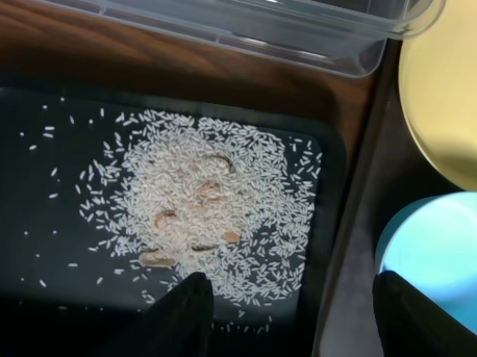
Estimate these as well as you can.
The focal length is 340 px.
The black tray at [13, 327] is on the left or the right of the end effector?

left

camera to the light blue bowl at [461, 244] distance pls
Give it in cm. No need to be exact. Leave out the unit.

27

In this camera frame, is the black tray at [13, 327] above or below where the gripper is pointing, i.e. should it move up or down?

down

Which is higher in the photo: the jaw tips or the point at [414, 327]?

the jaw tips

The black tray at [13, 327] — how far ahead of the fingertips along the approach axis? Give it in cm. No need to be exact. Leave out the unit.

10

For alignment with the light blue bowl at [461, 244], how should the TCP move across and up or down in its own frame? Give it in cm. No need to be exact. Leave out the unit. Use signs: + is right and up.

[14, -10]

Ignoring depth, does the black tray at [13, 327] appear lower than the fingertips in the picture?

yes

